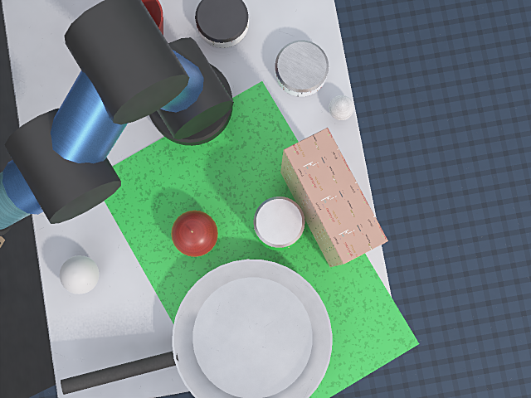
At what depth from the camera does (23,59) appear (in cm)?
121.7

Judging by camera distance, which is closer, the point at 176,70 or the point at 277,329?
the point at 176,70

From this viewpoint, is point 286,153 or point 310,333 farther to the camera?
point 310,333

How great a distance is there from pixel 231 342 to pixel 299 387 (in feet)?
0.410

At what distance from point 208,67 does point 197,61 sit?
2.0 cm

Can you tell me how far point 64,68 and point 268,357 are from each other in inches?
22.32

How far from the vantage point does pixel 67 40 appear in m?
0.855

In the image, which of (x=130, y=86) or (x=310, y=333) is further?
(x=310, y=333)

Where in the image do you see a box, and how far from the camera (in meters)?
(330, 199), 0.979 meters

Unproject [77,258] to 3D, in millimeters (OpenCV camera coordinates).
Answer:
(-284, 90, 1135)

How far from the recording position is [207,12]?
1.189 metres

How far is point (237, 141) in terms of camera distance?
1200 millimetres

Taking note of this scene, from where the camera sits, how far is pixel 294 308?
116.7 cm

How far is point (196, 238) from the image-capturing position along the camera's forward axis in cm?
111.8

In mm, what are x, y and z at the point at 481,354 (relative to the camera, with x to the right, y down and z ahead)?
(585, 421, 2032)

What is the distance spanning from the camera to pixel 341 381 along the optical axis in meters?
1.159

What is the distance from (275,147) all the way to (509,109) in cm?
114.0

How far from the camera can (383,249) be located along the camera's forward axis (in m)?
2.063
